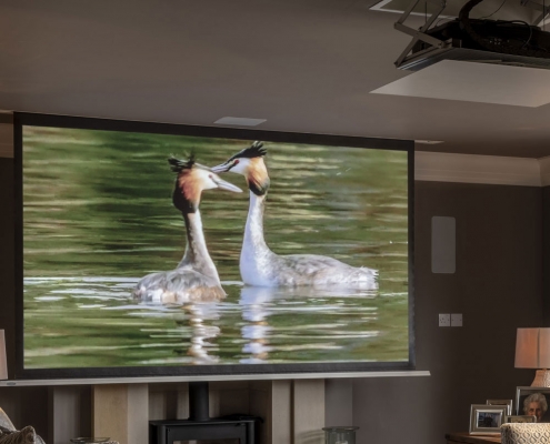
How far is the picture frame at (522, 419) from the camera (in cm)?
548.0
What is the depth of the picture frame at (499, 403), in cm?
602.9
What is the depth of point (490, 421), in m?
5.922
